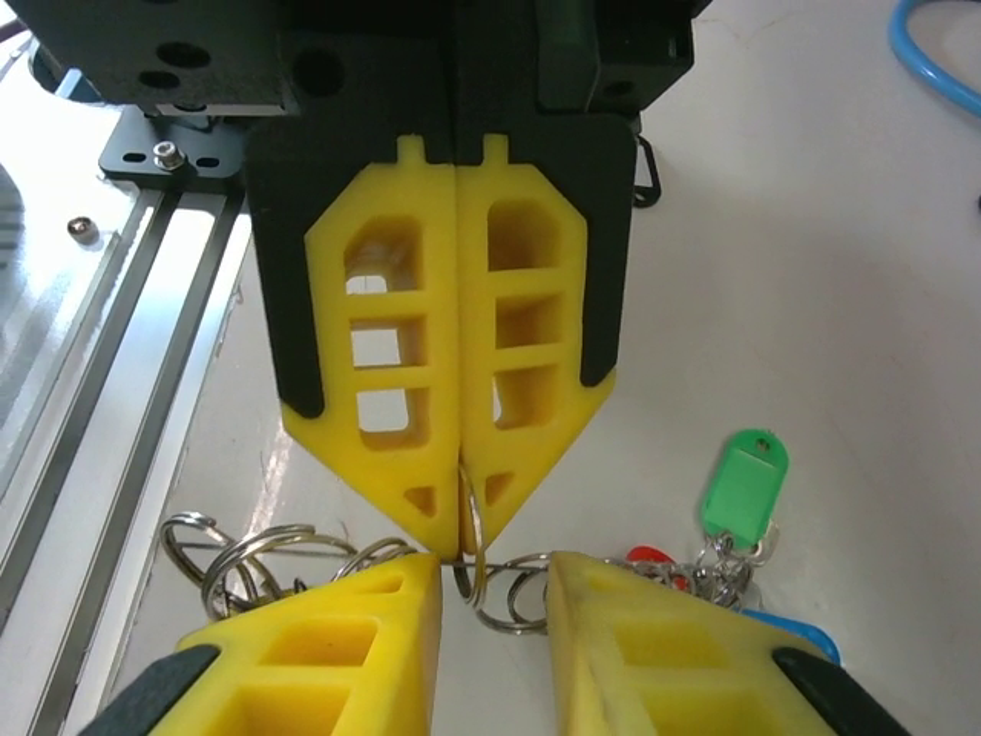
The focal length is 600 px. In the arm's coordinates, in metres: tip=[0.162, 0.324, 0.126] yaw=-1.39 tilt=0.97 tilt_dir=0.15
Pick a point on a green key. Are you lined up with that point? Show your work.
Green key: pixel (751, 471)
Spot straight below the gripper: (476, 640)
Offset right in the picture ~ 0.100 m
Offset up in the picture ~ 0.057 m
Picture right, in the arm's axes = (cos(yaw), sin(yaw)) = (cos(-1.39), sin(-1.39)) = (0.180, -0.984)
Picture up, in the arm's axes = (-sin(yaw), cos(yaw)) = (0.984, 0.180)
Move = offset right * picture right + offset up * picture up = 0.100 * (0.180, -0.984) + 0.057 * (0.984, 0.180) = (0.074, -0.088) m
Target = tip + move = (0.162, 0.324) + (0.074, -0.088) = (0.236, 0.236) m
Distance to move = sqrt(0.074**2 + (-0.088)**2) = 0.115 m
Lined up (within 0.02 m)? 0.115 >= 0.02, so no
